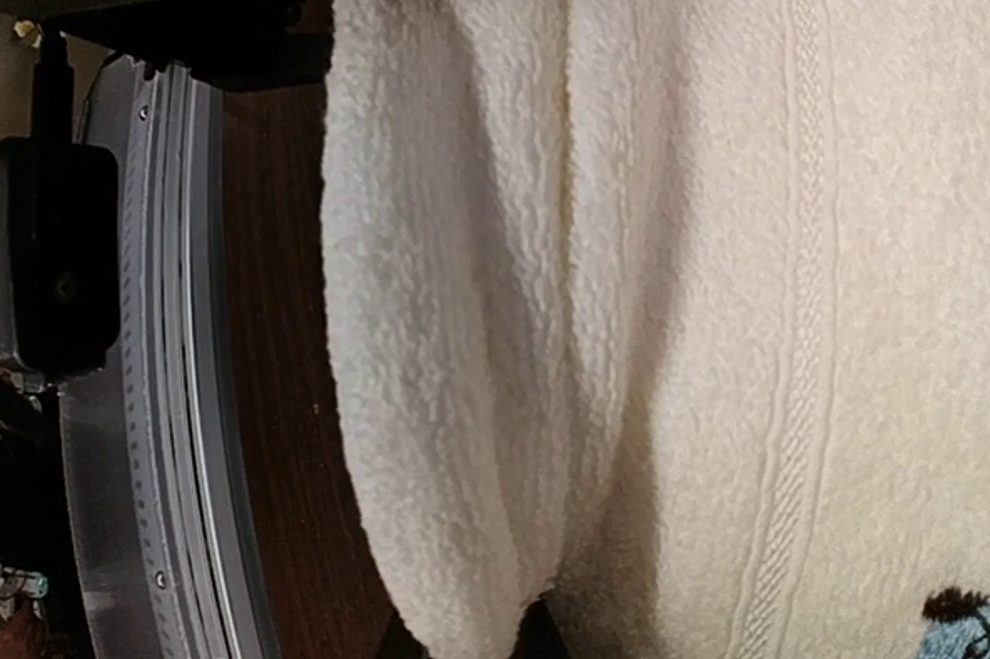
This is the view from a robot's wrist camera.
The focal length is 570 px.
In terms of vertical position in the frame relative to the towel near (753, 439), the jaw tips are further down.
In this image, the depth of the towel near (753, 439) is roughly 79mm.
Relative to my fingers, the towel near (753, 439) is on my right.
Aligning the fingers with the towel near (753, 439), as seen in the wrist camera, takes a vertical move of 33mm up.
